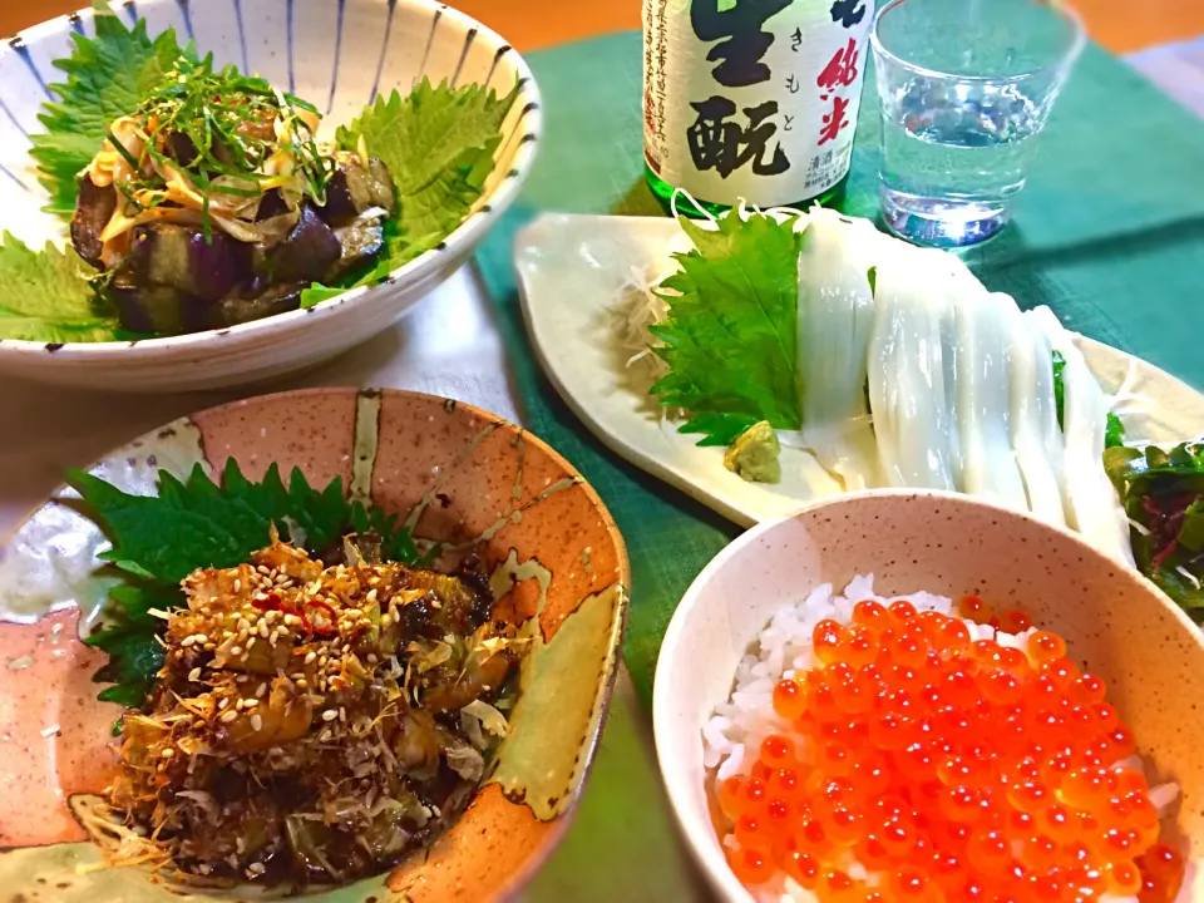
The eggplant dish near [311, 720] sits 29 cm from the camera.
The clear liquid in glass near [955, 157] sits 46 cm from the camera.
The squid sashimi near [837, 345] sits 39 cm from the camera.
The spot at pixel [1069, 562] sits 32 cm from the camera.
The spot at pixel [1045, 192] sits 49 cm from the camera.
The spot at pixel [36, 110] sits 44 cm from the camera.
